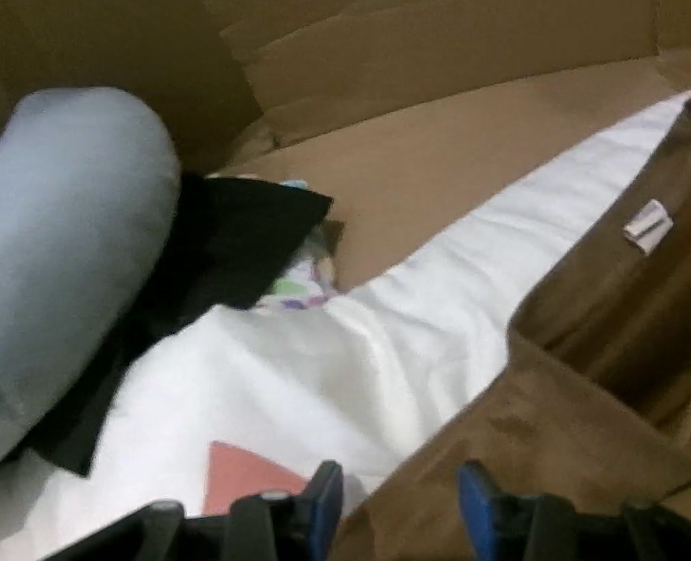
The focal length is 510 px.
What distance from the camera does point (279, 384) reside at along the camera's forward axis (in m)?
0.177

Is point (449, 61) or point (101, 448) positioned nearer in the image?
point (101, 448)

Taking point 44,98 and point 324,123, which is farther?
point 324,123

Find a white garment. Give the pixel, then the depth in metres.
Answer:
(282, 365), 0.181 metres

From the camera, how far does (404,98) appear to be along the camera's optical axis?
1.138ft

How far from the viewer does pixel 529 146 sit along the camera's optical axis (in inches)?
11.51

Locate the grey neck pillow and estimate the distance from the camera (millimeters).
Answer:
[30, 281], 167 millimeters

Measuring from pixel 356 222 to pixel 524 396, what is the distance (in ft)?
0.578

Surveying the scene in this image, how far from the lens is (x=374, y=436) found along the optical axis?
0.156m

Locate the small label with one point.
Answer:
[648,227]

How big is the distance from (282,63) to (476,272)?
226mm

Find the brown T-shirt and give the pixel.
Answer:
(643, 419)

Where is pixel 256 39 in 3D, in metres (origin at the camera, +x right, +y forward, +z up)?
(-0.062, 0.307, 0.162)

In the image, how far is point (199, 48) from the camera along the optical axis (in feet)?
0.985

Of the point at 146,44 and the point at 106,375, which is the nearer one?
the point at 106,375

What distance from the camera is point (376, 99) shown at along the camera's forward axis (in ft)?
1.135

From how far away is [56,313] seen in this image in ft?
0.572

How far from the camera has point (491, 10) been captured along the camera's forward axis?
300mm

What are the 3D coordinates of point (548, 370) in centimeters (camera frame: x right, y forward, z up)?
(6.3, 14.6, -2.7)

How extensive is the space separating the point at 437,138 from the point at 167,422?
0.243m

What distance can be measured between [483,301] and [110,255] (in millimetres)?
149
